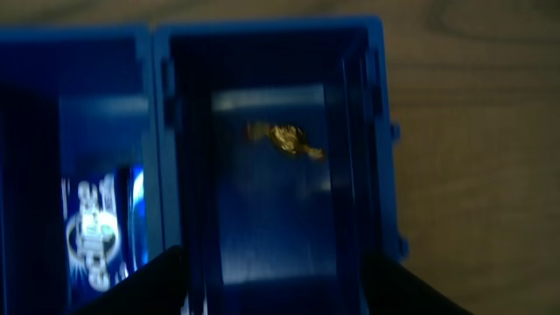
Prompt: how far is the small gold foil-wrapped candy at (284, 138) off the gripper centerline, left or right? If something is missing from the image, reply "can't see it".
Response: Right: 0.2 cm

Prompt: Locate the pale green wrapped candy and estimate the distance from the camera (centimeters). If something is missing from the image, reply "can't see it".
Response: can't see it

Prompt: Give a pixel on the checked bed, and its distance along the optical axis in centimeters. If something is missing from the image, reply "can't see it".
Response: can't see it

